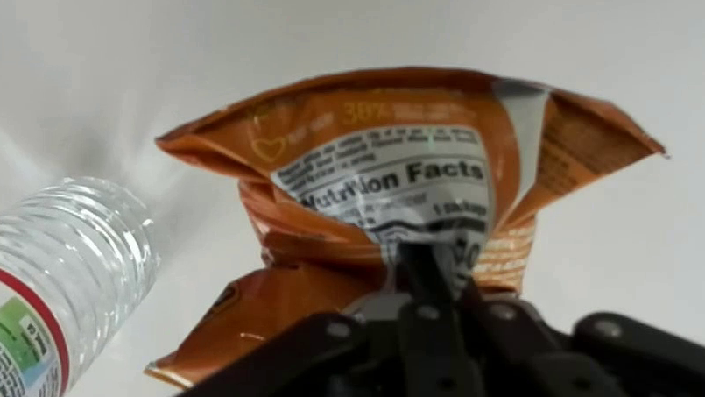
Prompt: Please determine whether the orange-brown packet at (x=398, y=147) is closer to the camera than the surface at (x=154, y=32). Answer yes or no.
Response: Yes.

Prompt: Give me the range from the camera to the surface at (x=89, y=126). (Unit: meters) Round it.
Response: The camera is 0.27 m from the surface at (x=89, y=126).

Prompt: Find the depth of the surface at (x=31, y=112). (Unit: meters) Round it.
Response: Approximately 0.27 m.

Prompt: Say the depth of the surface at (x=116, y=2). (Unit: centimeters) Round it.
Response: Looks like 26 cm.

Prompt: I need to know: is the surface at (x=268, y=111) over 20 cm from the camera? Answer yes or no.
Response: No.

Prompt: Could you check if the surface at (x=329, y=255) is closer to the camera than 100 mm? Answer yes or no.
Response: No.

